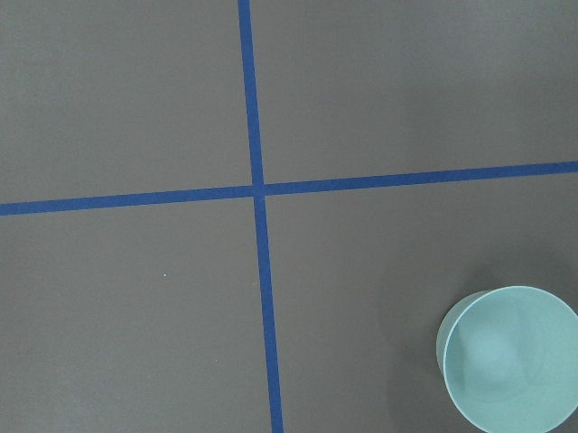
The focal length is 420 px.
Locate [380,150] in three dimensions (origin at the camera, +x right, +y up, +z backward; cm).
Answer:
(8.2, 6.1, -37.5)

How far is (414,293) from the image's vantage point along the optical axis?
377 millimetres

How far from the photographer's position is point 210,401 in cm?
37.2

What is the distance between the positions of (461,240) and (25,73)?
1.355 ft

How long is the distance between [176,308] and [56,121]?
0.195 m

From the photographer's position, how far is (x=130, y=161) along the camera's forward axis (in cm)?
36.8

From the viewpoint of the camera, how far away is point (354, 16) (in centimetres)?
37.3

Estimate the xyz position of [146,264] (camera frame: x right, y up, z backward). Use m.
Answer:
(-0.125, -0.041, -0.369)

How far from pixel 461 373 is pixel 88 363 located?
13.09 inches

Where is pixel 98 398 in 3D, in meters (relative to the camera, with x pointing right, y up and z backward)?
(-0.167, -0.159, -0.368)

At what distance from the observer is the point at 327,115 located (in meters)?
0.373

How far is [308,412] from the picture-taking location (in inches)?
14.75

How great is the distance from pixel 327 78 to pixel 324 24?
0.158ft

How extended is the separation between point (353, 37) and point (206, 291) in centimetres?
26.2

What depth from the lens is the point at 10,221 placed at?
1.197 ft

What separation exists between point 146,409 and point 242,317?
4.58 inches

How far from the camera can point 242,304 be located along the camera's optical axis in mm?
372

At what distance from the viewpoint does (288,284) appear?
0.373m
